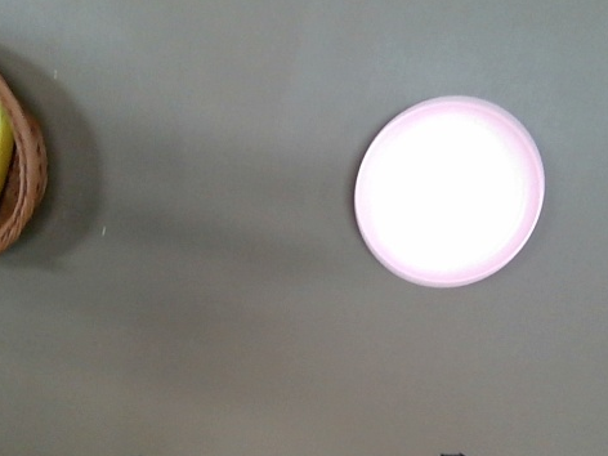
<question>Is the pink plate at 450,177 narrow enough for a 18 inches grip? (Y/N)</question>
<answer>Y</answer>
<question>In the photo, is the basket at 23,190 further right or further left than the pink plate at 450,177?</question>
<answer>left</answer>
